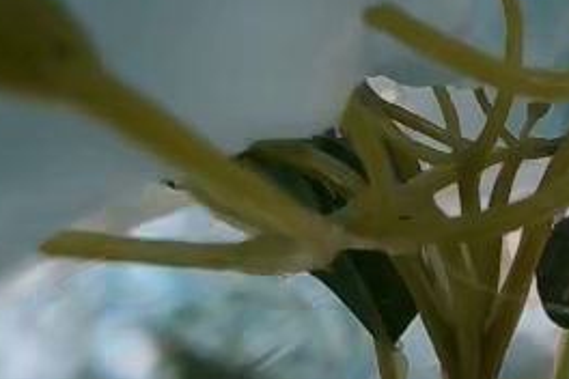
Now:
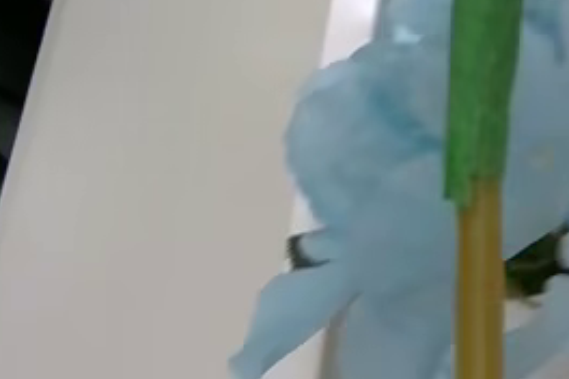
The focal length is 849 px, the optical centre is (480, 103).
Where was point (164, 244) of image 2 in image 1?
out of view
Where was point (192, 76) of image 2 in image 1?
out of view
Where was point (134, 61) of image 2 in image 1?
out of view
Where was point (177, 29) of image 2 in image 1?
out of view
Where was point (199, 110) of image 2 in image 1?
out of view
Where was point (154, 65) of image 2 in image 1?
out of view
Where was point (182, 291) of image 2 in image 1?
out of view
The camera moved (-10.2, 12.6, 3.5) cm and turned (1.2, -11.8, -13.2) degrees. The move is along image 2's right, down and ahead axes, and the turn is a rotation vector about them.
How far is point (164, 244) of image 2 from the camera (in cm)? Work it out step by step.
Same point in image 1: out of view, so can't triangulate
Depth by eye ~ 37.1 cm
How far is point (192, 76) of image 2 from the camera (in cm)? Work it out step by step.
Same point in image 1: out of view, so can't triangulate
Depth by eye ~ 39.7 cm
